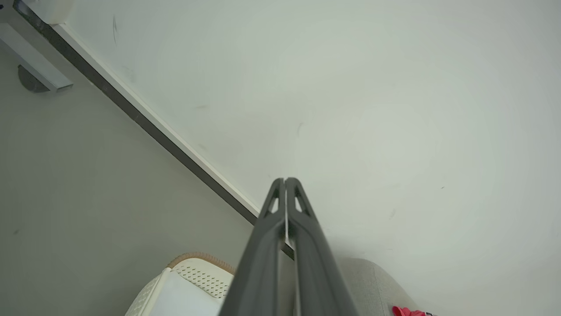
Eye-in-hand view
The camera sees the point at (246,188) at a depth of 28.0in.
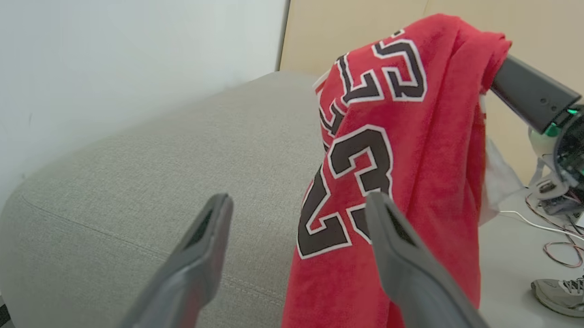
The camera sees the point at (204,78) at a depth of 39.8in.
